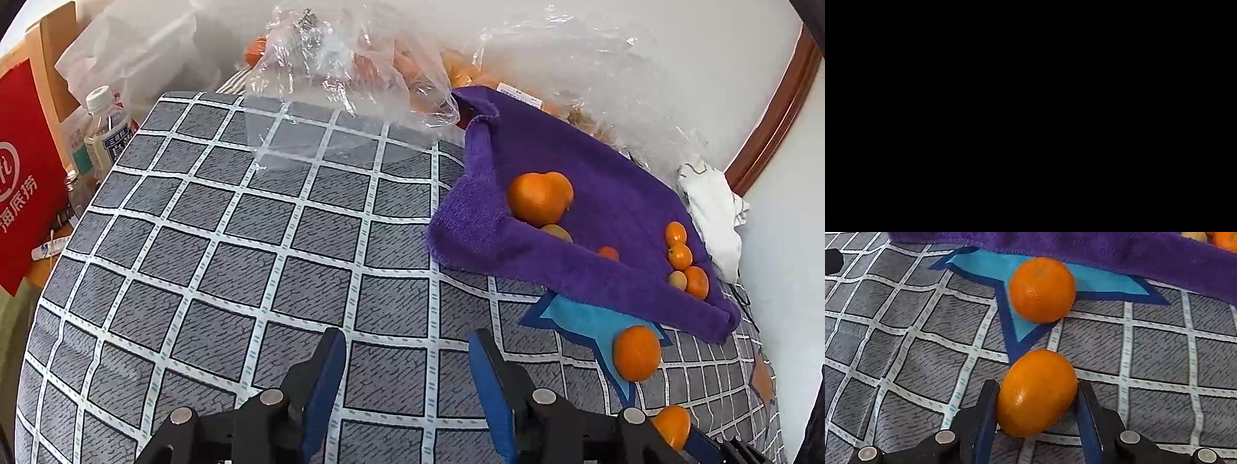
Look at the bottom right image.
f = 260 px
estimated width of the orange located at <1037, 393> (centimeters): 4
closer one (the orange located at <1037, 393>, the grey checked bedspread located at <1202, 372>): orange
